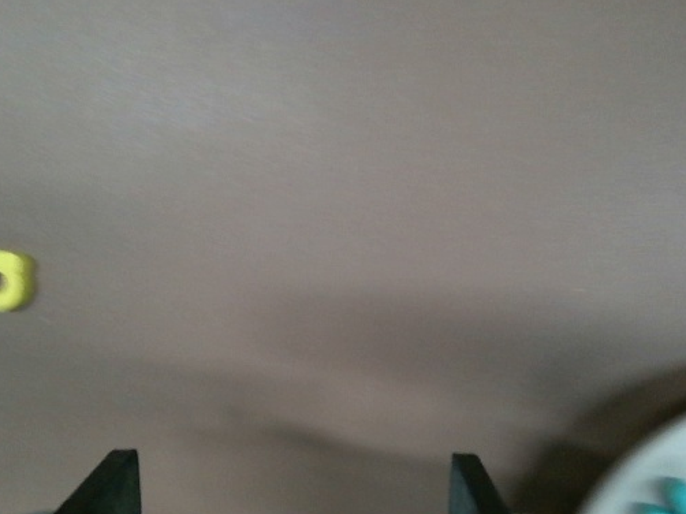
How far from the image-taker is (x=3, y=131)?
218mm

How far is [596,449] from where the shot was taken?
217mm

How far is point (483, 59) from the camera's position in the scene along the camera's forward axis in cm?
20.7

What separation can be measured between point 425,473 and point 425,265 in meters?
0.089

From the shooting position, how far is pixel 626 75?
20.6 centimetres

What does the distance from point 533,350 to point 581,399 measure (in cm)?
2.9

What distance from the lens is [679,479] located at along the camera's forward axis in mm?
209

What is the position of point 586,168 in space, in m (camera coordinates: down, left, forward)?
(-0.034, -0.096, 0.209)

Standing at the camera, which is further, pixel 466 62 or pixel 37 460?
pixel 37 460

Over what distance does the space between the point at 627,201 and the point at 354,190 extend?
0.108 metres

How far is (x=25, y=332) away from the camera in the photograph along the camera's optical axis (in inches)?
8.84

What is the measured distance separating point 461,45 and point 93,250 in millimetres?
171

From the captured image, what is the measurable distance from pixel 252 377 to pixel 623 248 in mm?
160

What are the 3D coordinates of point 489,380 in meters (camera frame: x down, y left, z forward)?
(0.051, -0.060, 0.217)

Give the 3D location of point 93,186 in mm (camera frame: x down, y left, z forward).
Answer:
(-29, 104, 218)

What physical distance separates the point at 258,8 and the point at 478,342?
16.0 centimetres

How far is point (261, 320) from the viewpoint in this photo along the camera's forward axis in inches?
8.64

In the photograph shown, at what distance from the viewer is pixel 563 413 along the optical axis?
21.6 centimetres

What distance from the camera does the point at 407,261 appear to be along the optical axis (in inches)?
8.46
